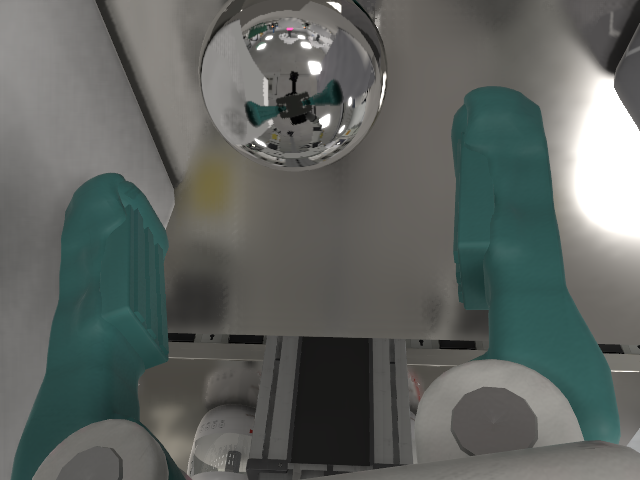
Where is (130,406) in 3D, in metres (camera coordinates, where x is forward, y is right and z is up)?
(0.091, -0.030, -0.027)

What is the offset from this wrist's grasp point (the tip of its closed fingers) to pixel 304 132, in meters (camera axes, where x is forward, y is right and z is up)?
(0.012, 0.001, 0.011)

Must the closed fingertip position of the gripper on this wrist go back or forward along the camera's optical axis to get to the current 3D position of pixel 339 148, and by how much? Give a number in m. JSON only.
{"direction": "forward", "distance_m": 0.021}

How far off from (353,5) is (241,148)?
4.4cm

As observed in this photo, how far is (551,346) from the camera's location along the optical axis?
0.232 feet

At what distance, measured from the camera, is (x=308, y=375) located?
0.843 meters

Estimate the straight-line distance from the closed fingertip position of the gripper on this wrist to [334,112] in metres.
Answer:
0.021

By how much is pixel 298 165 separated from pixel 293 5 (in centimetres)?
3.8

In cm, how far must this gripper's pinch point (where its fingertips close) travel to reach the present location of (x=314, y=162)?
2.4

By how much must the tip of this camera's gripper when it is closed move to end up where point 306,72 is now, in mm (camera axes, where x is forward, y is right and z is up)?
(5, 1, 24)

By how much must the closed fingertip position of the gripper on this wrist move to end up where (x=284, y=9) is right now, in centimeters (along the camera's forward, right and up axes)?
(0.6, -0.3, 3.8)

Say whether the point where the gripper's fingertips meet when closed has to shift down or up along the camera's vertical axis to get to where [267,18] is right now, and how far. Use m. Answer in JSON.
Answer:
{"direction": "up", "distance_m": 0.036}

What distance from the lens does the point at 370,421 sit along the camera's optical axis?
0.786 m

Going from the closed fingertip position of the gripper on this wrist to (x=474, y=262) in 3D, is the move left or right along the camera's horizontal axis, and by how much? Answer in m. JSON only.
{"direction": "right", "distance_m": 0.028}

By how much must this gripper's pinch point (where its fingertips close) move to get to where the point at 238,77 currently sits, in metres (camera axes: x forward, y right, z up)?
(0.008, -0.014, 0.023)

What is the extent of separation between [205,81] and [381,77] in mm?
43

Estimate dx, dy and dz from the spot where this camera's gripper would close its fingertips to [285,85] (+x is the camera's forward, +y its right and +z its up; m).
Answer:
(0.006, -0.003, 0.021)

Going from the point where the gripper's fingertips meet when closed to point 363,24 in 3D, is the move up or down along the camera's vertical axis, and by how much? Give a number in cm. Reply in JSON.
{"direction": "up", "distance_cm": 3.7}

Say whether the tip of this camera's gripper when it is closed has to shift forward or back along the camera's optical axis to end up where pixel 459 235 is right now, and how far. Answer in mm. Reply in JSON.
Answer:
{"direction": "back", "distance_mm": 35}

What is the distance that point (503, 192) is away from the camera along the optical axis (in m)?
0.092
